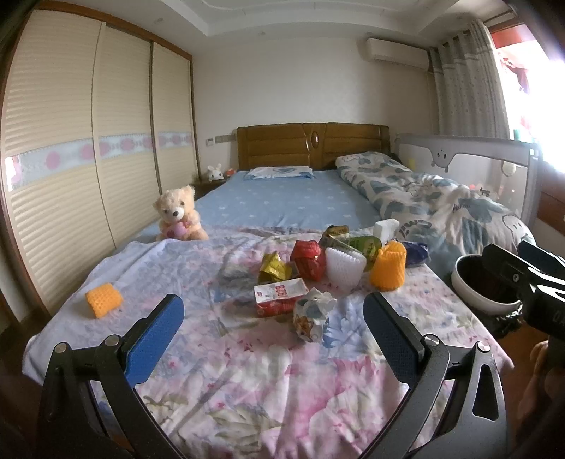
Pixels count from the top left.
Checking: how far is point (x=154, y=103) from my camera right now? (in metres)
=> Seen from the camera, point (x=154, y=103) lies at a depth of 1.648m.
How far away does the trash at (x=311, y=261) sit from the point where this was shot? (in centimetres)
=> Relative to the camera, the trash at (x=311, y=261) sits at a depth of 38.2cm.
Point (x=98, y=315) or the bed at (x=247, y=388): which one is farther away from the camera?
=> Between point (x=98, y=315) and the bed at (x=247, y=388), the greater distance from the camera belongs to point (x=98, y=315).
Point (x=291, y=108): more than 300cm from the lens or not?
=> Nope
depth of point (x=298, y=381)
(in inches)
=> The distance from the camera to point (x=298, y=381) is 8.3in.
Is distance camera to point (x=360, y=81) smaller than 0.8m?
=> Nope
